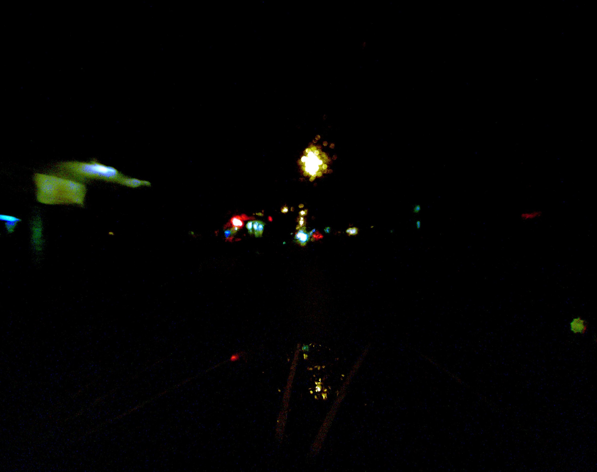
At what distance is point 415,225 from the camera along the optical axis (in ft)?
57.4

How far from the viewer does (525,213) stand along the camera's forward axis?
8980mm

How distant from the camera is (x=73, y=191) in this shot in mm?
6680

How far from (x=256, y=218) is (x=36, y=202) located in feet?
64.8

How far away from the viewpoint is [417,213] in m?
16.7

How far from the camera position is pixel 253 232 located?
31.3 metres

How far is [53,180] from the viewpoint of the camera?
20.2 ft

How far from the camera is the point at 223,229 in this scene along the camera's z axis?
19.2 metres

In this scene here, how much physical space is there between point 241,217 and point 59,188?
1619 cm

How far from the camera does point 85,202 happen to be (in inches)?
276

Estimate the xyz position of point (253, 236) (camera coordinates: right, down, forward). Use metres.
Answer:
(-6.92, -0.34, 31.49)

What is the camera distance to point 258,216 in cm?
3008

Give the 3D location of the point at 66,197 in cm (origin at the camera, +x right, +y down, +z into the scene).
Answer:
(-723, -126, 652)

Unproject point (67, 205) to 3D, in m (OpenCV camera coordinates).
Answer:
(-7.22, -1.02, 6.51)
